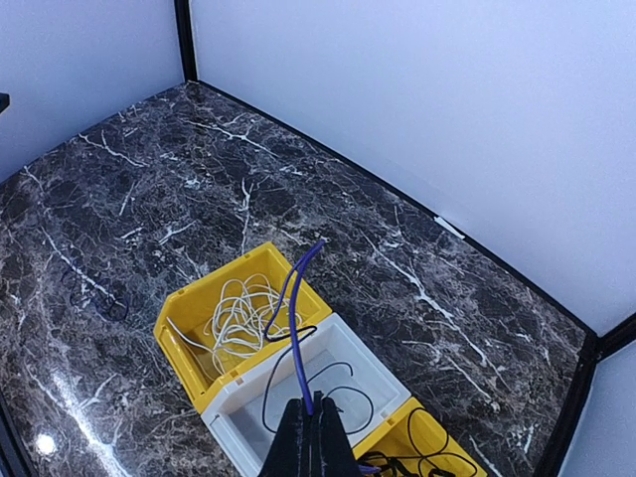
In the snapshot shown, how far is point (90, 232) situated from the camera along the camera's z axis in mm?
499

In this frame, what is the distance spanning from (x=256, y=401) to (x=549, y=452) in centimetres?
39.5

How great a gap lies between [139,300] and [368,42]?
530 mm

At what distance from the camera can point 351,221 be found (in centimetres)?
54.5

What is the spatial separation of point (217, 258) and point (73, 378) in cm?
27.0

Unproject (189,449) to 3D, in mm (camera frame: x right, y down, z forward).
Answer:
(-134, 236, 316)

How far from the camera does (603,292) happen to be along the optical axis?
40.6 centimetres

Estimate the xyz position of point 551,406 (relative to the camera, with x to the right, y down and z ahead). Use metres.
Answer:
(0.340, 0.235, 0.353)

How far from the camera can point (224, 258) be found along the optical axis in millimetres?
485

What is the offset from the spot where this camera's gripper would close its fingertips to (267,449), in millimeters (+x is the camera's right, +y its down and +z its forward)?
(-45, 179, 230)

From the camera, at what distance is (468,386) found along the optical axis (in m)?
0.380

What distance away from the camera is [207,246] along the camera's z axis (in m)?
0.496

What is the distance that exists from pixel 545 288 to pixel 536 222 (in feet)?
0.435

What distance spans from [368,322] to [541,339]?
280 mm

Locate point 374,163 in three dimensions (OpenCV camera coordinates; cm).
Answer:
(12.6, -14.5, 63.5)

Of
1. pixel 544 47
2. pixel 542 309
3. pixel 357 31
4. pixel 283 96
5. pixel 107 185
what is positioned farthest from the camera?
pixel 283 96

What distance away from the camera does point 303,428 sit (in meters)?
0.082

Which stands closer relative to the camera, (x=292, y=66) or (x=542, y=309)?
(x=542, y=309)

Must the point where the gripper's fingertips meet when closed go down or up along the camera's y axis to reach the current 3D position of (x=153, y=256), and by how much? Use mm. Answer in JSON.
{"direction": "up", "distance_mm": 25}

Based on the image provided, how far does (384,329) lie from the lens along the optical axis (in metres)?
0.430

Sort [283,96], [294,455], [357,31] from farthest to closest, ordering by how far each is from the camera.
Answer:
[283,96]
[357,31]
[294,455]

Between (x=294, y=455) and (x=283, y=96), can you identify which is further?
(x=283, y=96)

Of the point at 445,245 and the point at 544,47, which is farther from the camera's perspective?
the point at 445,245

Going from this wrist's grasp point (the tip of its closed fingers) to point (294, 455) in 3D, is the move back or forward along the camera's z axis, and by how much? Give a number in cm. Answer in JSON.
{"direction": "back", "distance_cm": 2.9}

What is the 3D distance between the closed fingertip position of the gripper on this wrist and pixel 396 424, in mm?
239

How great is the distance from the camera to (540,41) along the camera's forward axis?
30.8cm

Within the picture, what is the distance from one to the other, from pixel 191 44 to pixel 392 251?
0.793 m
